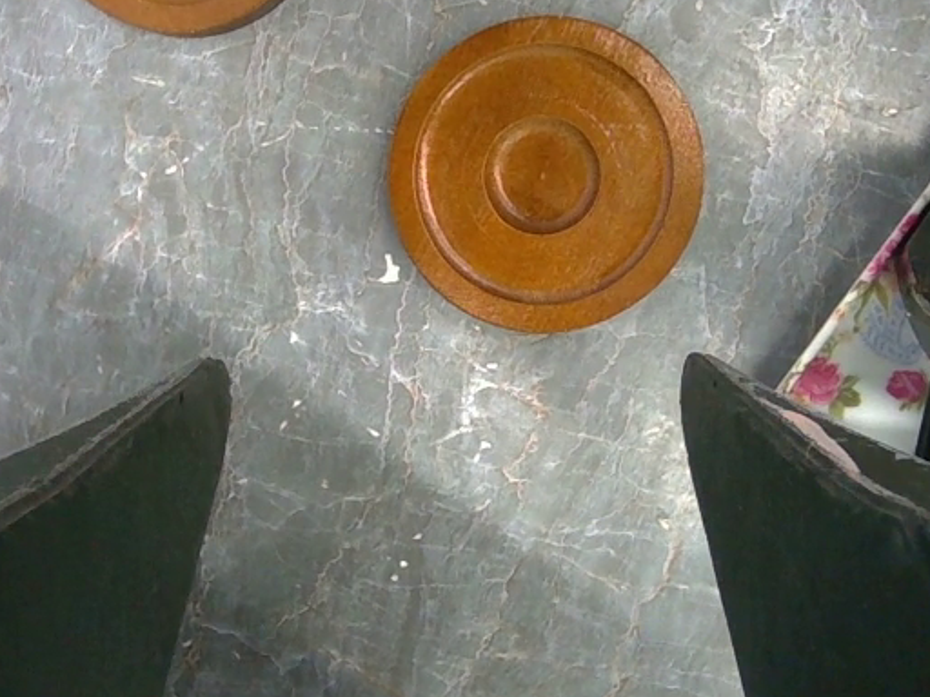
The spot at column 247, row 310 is 0.0 inches above the table.
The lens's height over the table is 11.3 inches.
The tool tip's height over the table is 5.6 inches.
